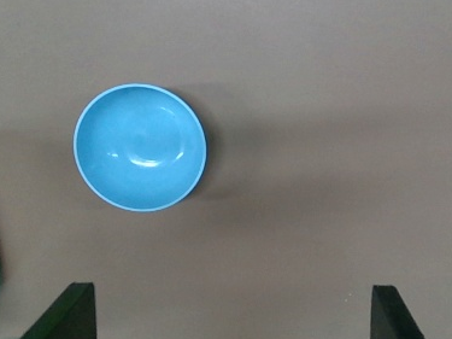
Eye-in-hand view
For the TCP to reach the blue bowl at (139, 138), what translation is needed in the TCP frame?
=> 5 inches to the left, 0 inches up, 14 inches forward
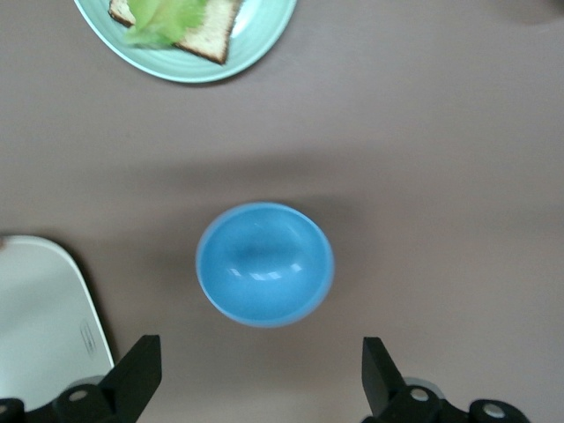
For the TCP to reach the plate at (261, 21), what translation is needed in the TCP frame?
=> 0 inches to the left, 9 inches up, 7 inches forward
